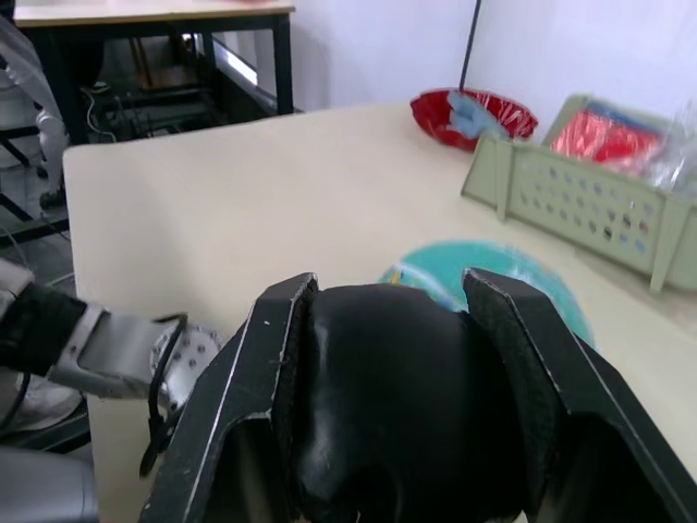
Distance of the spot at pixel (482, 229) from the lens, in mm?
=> 570 mm
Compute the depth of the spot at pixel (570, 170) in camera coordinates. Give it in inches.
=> 20 in
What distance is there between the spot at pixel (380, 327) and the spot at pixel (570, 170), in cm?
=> 52 cm
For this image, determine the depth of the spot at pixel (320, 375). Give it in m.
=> 0.07 m
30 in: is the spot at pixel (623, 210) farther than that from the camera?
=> no
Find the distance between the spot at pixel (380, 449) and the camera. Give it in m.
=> 0.06 m
